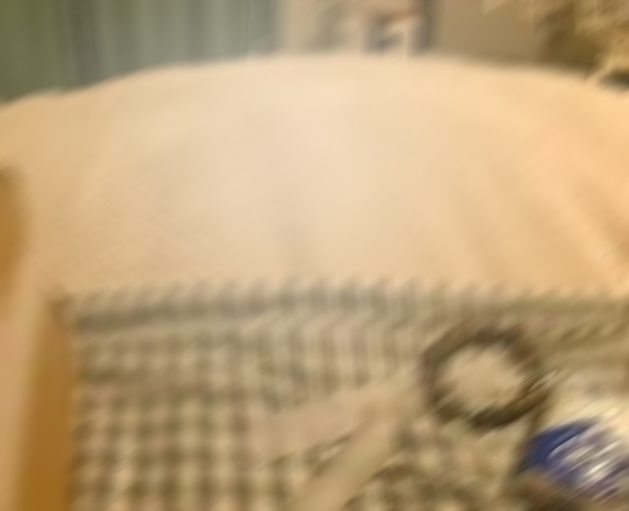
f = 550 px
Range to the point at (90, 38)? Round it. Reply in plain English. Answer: Somewhere near 1.9 metres.
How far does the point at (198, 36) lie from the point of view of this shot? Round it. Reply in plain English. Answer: Estimated at 1.9 metres.
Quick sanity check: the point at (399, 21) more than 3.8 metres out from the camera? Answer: no
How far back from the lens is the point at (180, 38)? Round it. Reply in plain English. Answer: It's roughly 1.9 metres from the lens.
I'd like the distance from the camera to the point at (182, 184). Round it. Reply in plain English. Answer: Depth: 0.4 metres.
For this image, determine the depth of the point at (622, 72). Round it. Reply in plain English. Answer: The point at (622, 72) sits about 1.6 metres away.
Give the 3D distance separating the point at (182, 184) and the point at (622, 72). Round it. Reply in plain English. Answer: 1.7 metres
